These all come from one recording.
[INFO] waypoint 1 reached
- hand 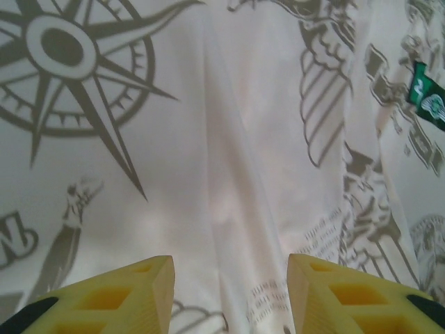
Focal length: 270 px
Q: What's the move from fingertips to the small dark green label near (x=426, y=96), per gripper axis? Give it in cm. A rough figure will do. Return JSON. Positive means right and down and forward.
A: {"right_cm": 17, "down_cm": -3, "forward_cm": 17}
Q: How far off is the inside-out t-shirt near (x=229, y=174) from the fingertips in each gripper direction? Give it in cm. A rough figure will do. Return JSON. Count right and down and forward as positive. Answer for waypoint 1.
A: {"right_cm": 0, "down_cm": -1, "forward_cm": 6}
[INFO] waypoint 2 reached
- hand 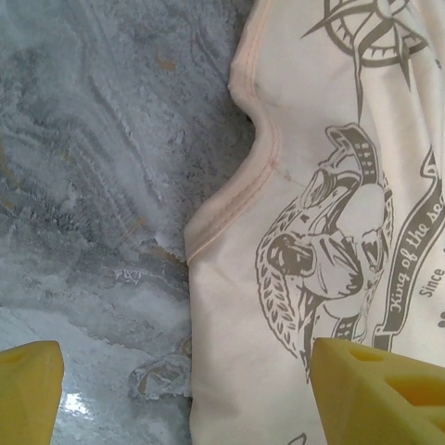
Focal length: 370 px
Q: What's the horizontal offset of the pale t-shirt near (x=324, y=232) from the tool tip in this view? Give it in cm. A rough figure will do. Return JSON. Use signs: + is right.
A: {"right_cm": 7}
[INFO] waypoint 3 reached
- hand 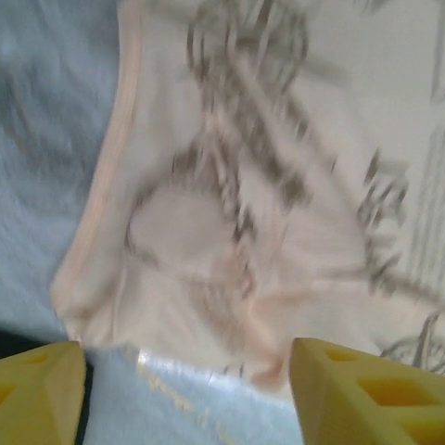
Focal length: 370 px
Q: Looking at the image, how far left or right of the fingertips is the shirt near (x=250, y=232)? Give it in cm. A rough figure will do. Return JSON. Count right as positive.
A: {"right_cm": 4}
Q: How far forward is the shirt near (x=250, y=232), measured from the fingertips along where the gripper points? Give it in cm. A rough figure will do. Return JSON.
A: {"answer_cm": 14}
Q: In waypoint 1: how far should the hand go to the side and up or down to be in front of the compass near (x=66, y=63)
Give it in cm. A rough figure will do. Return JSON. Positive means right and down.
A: {"right_cm": -7, "down_cm": -6}
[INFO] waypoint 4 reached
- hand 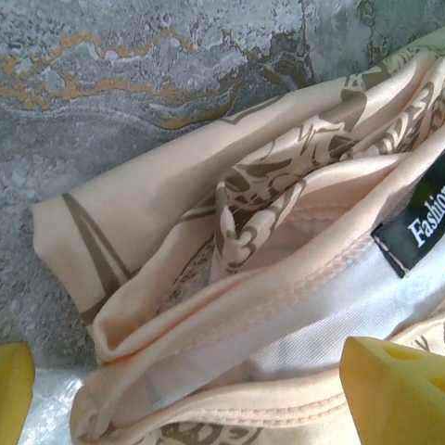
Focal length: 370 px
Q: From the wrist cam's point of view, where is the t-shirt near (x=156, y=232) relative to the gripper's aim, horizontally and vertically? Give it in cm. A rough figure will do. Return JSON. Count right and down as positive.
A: {"right_cm": -1, "down_cm": -3}
